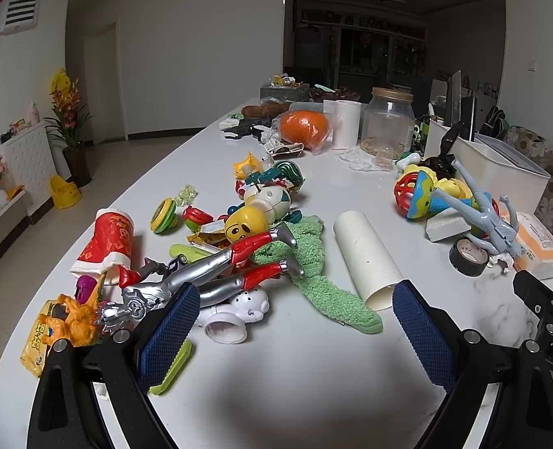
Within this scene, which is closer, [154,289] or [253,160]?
[154,289]

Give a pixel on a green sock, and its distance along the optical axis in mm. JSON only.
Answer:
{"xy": [329, 287], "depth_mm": 196}

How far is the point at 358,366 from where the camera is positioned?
0.512ft

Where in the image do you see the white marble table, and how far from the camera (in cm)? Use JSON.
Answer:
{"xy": [296, 381], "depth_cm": 15.1}

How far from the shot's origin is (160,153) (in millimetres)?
2637

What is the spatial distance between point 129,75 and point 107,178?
1629mm

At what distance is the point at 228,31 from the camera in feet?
7.41

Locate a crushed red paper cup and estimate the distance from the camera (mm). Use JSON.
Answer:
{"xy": [106, 241], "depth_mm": 218}

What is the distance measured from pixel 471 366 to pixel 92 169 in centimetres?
338.9

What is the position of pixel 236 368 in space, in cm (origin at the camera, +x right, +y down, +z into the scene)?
(-3.1, 10.4, 15.9)

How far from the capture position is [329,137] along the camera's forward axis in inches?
21.75

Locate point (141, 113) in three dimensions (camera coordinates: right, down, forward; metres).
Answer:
(-1.957, -1.537, 2.937)

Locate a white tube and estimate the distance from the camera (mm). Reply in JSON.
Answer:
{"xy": [367, 254], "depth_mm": 205}

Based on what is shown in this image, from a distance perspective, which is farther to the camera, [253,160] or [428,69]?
[428,69]

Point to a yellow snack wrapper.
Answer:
(39, 344)

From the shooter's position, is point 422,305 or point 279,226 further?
point 279,226

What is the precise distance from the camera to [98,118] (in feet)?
9.59

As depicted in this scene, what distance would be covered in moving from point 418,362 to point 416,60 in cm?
633.2

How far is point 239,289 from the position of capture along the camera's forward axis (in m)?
0.18

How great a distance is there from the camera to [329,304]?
0.611 feet

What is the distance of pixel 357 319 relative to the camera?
0.580ft

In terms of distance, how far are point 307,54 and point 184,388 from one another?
4873 mm
